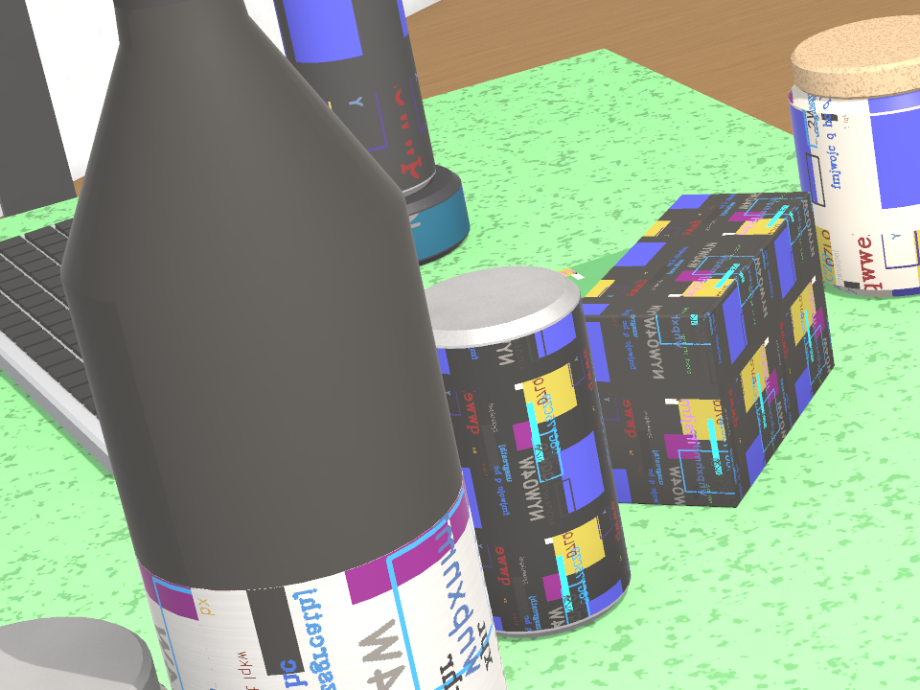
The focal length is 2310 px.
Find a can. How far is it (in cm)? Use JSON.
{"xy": [531, 447], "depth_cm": 80.2}
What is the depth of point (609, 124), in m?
1.394
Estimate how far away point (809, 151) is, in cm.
105.6
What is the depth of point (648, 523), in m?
0.901
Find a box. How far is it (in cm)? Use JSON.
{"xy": [709, 345], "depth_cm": 87.2}
